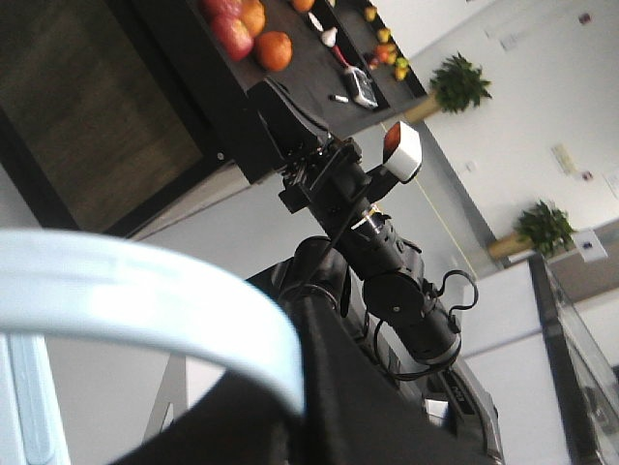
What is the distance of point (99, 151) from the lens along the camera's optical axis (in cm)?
116.9

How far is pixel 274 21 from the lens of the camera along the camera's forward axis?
5.153ft

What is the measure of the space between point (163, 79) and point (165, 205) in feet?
0.935

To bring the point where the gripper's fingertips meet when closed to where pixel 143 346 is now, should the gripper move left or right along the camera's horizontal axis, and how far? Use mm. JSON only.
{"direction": "left", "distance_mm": 22}

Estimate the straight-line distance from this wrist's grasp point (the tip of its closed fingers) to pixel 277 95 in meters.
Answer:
0.327

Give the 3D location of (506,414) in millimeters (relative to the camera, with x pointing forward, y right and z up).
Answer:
(2080, 901, -858)

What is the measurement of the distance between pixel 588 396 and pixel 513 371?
1.126ft

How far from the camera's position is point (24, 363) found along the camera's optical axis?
1.117ft

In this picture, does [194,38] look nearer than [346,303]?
No

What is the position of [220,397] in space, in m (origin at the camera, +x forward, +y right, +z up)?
(0.076, -0.012, -0.029)

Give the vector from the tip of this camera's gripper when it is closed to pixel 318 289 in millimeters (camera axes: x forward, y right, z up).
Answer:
(343, 21, -42)

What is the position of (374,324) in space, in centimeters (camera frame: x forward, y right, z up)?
(56.7, 9.2, -13.0)

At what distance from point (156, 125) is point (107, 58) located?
18.5 centimetres

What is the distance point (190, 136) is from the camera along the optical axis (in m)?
1.058

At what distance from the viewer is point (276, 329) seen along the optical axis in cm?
9.7

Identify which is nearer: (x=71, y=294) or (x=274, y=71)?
(x=71, y=294)

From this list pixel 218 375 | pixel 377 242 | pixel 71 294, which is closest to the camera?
pixel 71 294

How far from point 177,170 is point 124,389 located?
73.9 cm

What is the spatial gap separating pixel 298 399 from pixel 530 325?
2819 millimetres

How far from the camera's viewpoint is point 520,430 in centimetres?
195.3

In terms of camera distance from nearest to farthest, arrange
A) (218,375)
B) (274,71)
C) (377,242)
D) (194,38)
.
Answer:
(377,242), (218,375), (194,38), (274,71)

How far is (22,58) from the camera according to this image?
1184 mm

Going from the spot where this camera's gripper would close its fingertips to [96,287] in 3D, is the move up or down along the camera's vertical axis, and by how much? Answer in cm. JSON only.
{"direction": "up", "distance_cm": 2.0}

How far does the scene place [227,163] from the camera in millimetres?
1054

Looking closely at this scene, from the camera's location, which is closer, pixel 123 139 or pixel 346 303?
pixel 346 303

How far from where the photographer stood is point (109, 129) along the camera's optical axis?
44.83 inches

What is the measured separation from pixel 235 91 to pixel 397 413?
0.939 m
